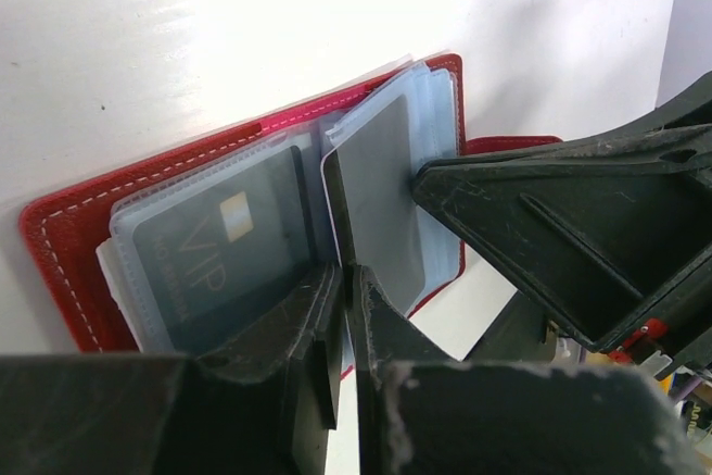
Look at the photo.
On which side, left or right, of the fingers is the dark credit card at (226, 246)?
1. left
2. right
1. left
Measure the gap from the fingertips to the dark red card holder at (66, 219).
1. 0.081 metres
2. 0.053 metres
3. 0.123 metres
1. 0.081 metres
